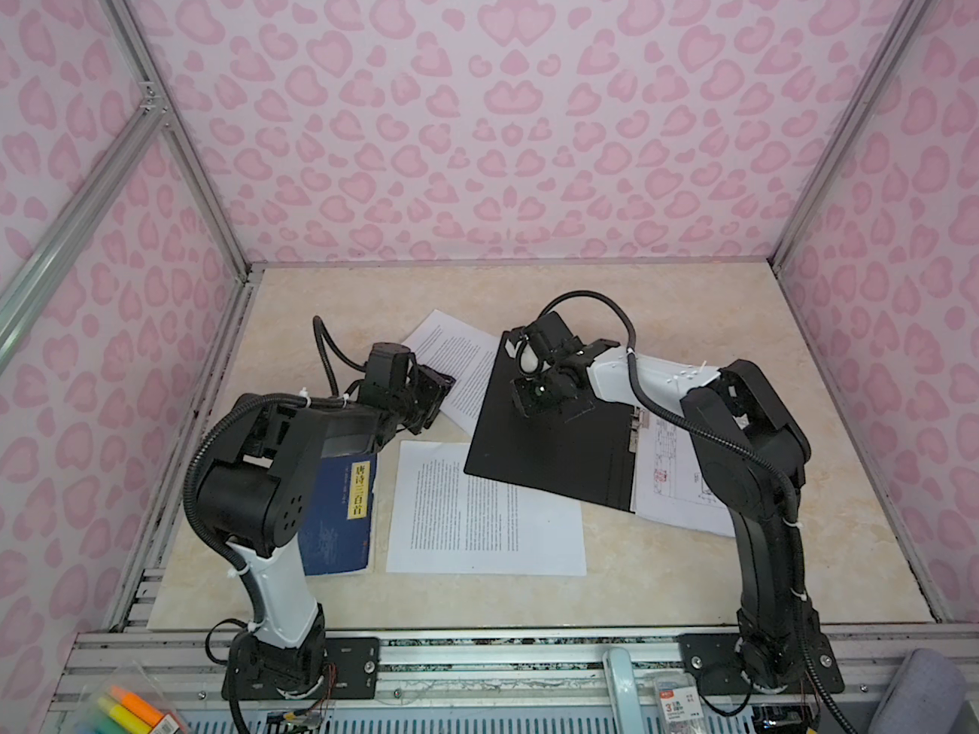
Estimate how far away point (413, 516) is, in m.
0.880
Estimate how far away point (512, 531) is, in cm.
86.6
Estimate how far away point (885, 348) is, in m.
0.963
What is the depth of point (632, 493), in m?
0.896
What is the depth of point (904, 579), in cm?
82.6
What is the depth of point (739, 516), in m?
0.585
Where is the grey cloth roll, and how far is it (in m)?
(926, 694), 0.695 m
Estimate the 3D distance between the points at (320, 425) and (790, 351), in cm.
92.5
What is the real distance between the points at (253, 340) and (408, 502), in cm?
47.9
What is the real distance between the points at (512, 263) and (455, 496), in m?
0.544
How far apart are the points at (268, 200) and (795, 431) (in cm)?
100.8
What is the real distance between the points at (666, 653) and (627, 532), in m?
0.163
